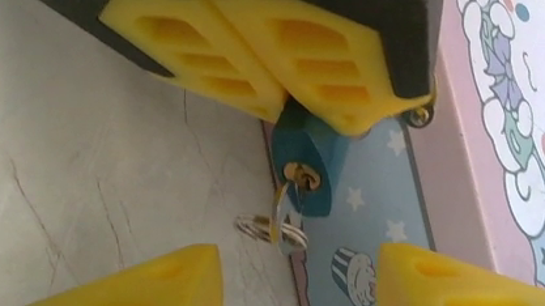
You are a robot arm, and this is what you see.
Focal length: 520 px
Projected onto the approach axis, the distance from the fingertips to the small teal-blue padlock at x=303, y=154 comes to 0.6 inches.
